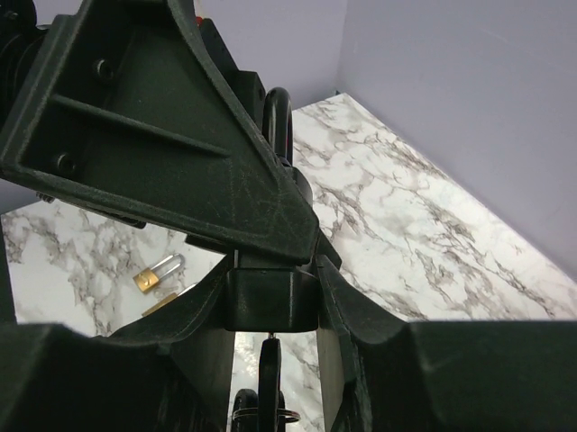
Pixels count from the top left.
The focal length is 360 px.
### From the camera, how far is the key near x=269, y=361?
12.4 centimetres

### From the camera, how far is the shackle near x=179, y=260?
52.6 centimetres

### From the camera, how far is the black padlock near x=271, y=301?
11.0 centimetres

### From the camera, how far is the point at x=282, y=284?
11.1 centimetres

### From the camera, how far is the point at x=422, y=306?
49.2 centimetres

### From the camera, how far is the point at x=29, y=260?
52.0 centimetres

